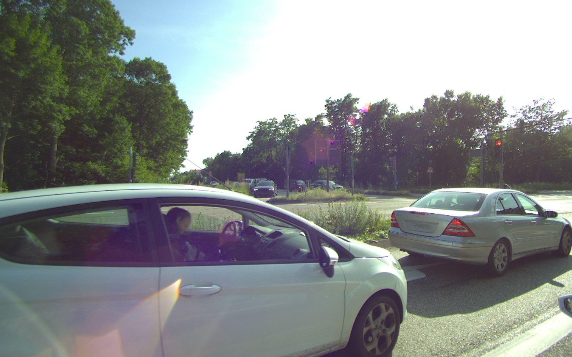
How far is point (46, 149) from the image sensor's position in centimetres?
4181

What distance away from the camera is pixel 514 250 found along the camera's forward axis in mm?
5217

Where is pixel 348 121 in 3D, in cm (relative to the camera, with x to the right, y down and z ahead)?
(1020, -958, 4956)

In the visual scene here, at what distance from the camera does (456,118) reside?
4130cm

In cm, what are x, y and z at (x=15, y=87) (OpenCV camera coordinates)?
(-2258, -743, 2424)

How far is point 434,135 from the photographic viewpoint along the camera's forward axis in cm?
4335

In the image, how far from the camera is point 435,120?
44.4 meters

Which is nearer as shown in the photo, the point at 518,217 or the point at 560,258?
the point at 518,217

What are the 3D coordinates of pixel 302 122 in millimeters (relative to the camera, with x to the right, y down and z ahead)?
(2728, -10742, 56284)

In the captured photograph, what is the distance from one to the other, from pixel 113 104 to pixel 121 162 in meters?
14.7

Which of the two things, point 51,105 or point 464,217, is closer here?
point 464,217

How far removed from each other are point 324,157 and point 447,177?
3366 centimetres

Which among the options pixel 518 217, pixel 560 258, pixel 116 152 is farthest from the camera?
pixel 116 152

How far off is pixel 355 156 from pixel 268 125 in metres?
21.6

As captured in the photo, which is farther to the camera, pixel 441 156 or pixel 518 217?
pixel 441 156

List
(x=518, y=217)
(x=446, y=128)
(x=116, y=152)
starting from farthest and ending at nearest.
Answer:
(x=116, y=152), (x=446, y=128), (x=518, y=217)

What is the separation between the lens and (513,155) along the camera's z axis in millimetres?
50881

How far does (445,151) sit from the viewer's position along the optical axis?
143ft

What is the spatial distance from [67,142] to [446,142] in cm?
5647

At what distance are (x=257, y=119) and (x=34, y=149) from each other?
4494cm

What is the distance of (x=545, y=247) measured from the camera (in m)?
6.24

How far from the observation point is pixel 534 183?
40.7 meters

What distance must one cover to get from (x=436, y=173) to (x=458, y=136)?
6602mm
